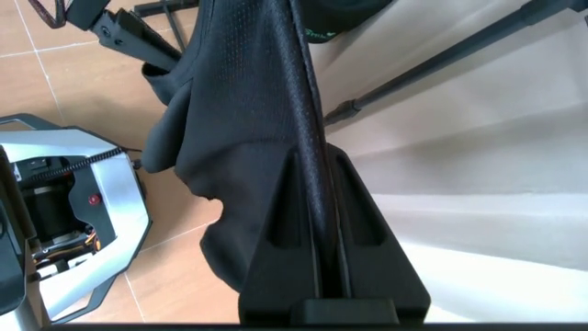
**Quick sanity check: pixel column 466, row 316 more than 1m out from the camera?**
No

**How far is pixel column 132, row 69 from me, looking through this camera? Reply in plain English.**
In this image, the depth of pixel column 132, row 69 is roughly 1.112m.

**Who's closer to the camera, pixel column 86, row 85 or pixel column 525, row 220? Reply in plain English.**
Between pixel column 86, row 85 and pixel column 525, row 220, the lens is nearest to pixel column 525, row 220.

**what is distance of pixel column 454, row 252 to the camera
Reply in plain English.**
From the look of it, pixel column 454, row 252 is 0.707m from the camera.

